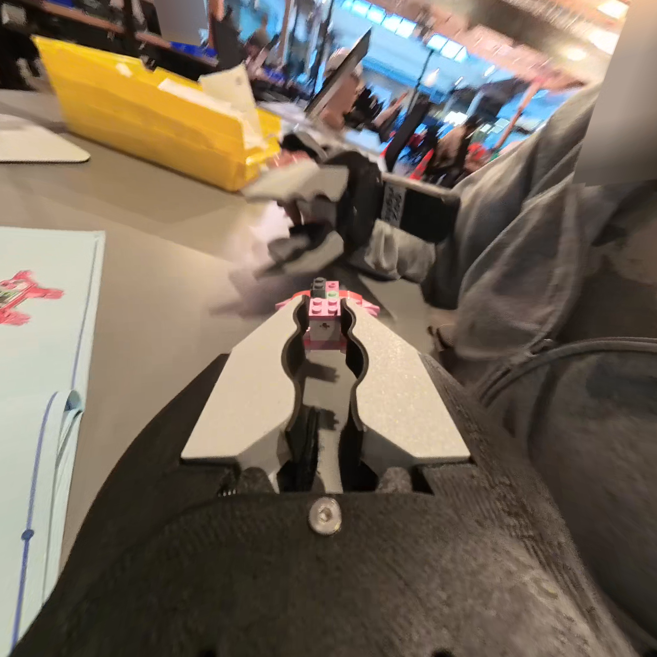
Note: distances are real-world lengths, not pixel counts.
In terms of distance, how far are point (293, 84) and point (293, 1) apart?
1.19 m

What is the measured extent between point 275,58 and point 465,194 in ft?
19.66

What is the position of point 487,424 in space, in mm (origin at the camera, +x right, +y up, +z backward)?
(41, -25, -72)

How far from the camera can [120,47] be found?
6.154 feet

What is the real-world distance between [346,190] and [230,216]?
0.21 metres

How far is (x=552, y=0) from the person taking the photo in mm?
3751

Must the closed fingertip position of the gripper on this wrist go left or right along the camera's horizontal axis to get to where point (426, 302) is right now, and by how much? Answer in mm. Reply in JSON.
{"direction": "right", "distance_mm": 136}

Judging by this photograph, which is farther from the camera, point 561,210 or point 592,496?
point 561,210

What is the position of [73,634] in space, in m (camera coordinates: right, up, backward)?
(-0.036, -0.043, -0.039)

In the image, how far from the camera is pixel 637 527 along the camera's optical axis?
0.421 feet

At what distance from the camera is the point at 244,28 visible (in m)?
4.43

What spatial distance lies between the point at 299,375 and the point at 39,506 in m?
0.14

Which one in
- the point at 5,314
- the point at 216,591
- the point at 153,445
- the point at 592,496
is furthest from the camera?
the point at 5,314

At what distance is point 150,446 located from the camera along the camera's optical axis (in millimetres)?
66

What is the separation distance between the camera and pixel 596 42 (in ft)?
12.88

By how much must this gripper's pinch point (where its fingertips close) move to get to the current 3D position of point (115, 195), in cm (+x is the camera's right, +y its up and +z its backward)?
(-25.2, 14.2, -17.4)

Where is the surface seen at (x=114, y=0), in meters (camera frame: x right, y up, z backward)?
(-1.467, 2.245, -1.887)

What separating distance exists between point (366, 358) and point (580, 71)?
687.1cm

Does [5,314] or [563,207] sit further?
[563,207]

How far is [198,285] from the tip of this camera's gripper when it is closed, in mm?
158

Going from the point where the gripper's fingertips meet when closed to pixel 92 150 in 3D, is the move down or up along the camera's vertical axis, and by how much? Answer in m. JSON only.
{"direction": "up", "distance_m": 0.244}

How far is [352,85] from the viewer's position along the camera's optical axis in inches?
69.24

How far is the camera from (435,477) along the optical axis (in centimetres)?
6.0

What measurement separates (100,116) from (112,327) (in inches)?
16.56

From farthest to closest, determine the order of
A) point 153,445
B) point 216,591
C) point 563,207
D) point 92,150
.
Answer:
point 92,150
point 563,207
point 153,445
point 216,591

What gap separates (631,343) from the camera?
135 millimetres

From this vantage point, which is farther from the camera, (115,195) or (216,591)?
(115,195)
